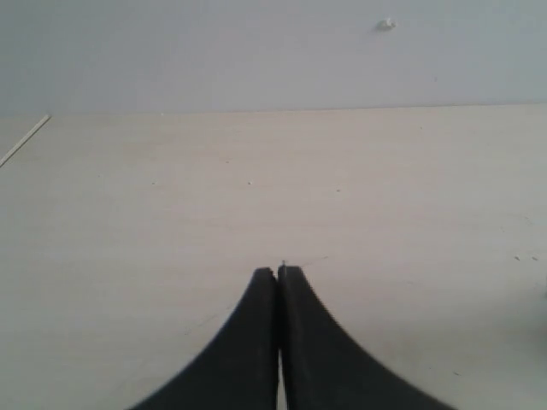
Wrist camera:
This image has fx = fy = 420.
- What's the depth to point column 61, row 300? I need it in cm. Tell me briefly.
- Point column 61, row 300 is at a depth of 36.8 cm.
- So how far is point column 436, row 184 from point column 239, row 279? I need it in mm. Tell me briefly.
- Going straight from point column 436, row 184 to point column 239, row 279 covers 264 mm.
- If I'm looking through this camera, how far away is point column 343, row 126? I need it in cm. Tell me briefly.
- Point column 343, row 126 appears at a camera distance of 63.0 cm.
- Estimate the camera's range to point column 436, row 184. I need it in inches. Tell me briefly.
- The range from the camera to point column 436, row 184 is 19.5 in.
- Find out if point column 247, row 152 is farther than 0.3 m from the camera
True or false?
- true
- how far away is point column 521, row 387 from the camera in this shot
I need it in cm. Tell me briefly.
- The z-distance from the camera to point column 521, row 387 is 28.8 cm.
